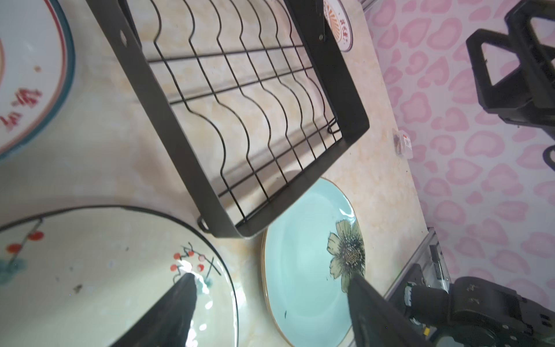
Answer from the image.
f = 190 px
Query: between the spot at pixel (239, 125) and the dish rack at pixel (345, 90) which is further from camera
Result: The dish rack at pixel (345, 90).
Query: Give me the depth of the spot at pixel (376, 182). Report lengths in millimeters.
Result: 439 mm.
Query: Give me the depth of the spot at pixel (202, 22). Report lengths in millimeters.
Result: 224 mm.
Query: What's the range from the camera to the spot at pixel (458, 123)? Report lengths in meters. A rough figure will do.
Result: 0.54 m.
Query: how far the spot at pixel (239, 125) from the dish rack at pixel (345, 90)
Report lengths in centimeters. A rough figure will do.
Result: 20 cm.
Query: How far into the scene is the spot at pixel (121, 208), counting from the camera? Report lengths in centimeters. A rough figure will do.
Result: 15 cm.
